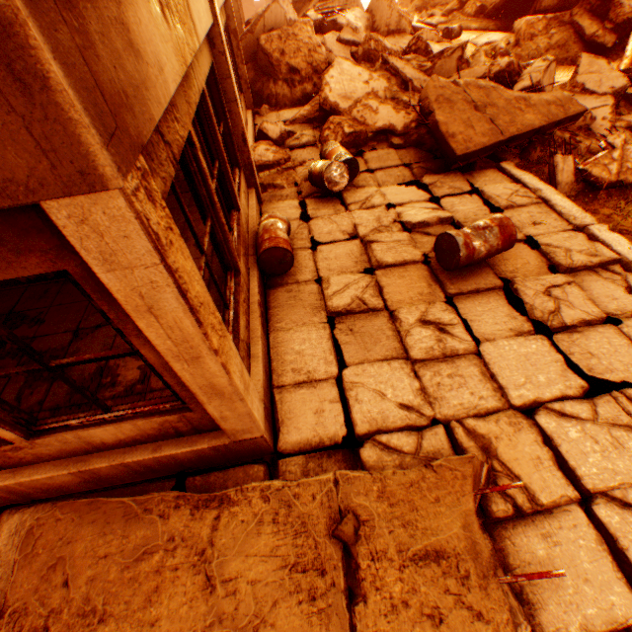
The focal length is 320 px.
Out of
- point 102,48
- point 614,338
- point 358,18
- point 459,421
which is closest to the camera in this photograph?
point 102,48

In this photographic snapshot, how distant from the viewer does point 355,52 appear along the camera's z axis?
30.0ft

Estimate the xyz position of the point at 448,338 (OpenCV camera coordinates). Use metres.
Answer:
(1.61, 0.27, 3.82)

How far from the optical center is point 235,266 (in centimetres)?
377

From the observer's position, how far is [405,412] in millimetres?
3318

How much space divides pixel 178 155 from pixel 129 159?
3.78 feet

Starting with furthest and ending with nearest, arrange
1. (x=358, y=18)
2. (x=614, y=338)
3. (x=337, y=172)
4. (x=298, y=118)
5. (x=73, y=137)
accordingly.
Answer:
(x=358, y=18) → (x=298, y=118) → (x=337, y=172) → (x=614, y=338) → (x=73, y=137)

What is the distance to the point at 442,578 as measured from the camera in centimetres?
207

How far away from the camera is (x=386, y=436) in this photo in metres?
3.19

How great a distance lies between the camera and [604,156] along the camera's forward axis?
589cm

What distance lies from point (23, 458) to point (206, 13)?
17.5 feet

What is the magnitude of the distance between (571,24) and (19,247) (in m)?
19.4

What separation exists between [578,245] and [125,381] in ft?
20.7

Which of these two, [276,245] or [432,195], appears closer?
[276,245]

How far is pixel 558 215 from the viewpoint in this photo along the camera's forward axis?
17.3ft

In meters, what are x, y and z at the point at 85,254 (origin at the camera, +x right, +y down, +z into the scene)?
(-0.97, -0.26, 1.32)

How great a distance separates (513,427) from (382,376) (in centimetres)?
136

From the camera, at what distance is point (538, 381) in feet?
11.2

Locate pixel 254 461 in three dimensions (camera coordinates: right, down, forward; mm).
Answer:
(-630, 1487, 3227)

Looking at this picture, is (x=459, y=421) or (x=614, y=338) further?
(x=614, y=338)

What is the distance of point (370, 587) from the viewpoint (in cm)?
210

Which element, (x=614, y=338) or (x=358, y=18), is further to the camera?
(x=358, y=18)

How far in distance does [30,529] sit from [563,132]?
11.9 metres
